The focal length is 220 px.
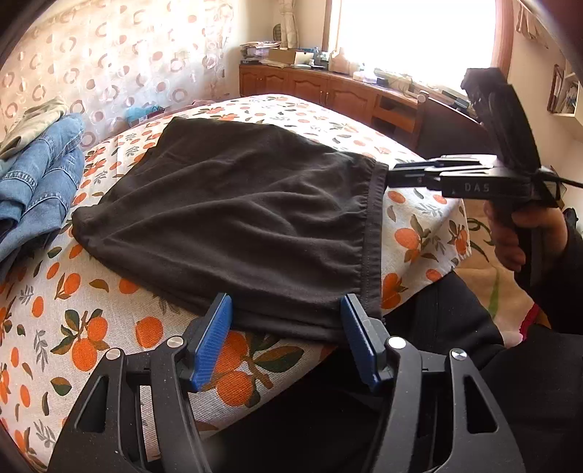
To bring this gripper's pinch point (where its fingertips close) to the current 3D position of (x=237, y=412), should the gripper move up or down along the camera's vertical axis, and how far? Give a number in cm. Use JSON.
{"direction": "down", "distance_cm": 4.8}

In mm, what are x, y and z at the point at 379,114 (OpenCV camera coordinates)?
(550, -770, 1101)

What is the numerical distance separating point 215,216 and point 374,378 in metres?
0.13

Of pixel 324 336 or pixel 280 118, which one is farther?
pixel 280 118

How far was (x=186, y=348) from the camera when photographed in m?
0.07

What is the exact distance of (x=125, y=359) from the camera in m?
0.06

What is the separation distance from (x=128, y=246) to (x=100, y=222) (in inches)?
1.85

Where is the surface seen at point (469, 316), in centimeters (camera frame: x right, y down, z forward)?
(18.1, 7.1, 16.2)

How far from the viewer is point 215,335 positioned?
89 mm

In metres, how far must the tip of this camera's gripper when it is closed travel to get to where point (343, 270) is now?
0.04

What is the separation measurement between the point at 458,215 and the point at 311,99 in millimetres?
1506

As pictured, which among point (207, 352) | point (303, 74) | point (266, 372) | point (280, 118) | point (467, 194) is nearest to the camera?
point (207, 352)

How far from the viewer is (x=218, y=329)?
93 mm

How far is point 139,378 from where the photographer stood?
59 millimetres

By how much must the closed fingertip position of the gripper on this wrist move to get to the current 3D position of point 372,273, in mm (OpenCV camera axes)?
(53, -17, 2)

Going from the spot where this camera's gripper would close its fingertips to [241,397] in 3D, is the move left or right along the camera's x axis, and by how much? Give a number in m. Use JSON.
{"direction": "left", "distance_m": 0.022}

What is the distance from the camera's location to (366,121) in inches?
46.92

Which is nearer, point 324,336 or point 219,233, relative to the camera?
point 324,336

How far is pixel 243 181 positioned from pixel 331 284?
11.7 cm

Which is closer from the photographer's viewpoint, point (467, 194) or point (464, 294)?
point (467, 194)

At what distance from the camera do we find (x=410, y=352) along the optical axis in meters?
0.07

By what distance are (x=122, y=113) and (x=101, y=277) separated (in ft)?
6.55

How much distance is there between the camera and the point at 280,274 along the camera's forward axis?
13.2 cm

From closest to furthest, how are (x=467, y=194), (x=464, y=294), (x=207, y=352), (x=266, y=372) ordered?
(x=207, y=352)
(x=266, y=372)
(x=467, y=194)
(x=464, y=294)

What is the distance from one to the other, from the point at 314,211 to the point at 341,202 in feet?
0.08

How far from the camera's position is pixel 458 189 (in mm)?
138

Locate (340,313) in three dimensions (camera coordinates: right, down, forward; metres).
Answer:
(0.029, 0.037, 0.116)
